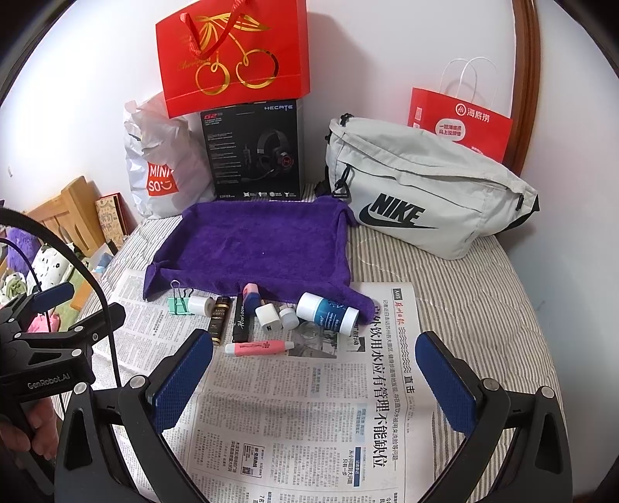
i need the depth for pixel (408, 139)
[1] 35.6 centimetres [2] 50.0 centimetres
[1]
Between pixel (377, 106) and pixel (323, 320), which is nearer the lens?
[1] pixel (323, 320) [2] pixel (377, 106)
[1]
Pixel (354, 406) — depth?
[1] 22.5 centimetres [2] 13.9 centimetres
[1]
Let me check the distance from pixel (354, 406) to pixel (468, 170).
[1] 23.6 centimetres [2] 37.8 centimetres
[2]
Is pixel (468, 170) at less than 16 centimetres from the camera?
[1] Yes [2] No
[2]
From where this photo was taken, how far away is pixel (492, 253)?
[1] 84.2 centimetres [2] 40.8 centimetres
[2]
